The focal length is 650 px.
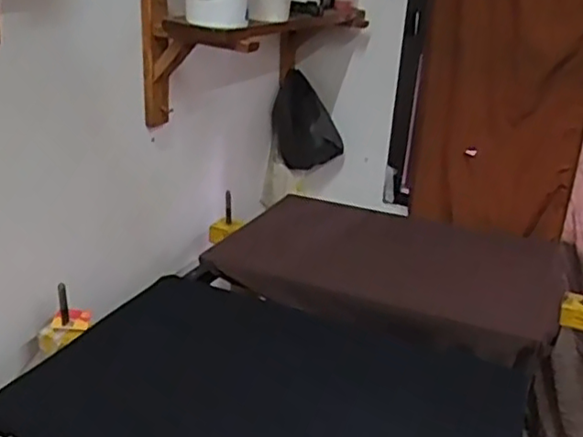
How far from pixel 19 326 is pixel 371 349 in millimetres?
578

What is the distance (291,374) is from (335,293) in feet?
0.58

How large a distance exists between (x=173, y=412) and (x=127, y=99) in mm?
560

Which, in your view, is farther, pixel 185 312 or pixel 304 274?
pixel 304 274

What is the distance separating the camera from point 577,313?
113.8cm

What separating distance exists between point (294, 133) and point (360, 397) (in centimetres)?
83.1

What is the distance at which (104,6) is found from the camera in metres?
1.04

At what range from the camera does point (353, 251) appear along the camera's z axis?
127.1 centimetres

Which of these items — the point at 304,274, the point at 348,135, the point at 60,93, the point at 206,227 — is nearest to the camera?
the point at 60,93

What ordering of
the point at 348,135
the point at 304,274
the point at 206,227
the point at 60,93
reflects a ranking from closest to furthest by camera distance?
the point at 60,93 → the point at 304,274 → the point at 206,227 → the point at 348,135

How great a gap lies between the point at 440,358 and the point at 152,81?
0.70 meters

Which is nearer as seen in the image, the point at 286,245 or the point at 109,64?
the point at 109,64

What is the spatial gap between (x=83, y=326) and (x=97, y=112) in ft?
1.23

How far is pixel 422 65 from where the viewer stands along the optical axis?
144.0 cm

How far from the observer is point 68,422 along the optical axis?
3.348 ft

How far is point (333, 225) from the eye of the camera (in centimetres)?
131.7

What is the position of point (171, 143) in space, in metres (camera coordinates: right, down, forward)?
(-0.245, -0.154, 1.325)

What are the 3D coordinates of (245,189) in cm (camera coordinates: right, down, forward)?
(-12.0, -7.6, 167.9)

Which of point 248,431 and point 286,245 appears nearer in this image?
point 248,431

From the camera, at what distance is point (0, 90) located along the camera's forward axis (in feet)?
3.04

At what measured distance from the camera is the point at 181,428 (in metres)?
1.05

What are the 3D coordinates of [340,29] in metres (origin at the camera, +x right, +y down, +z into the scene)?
(0.113, -0.435, 1.493)

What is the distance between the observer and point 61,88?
103.5cm
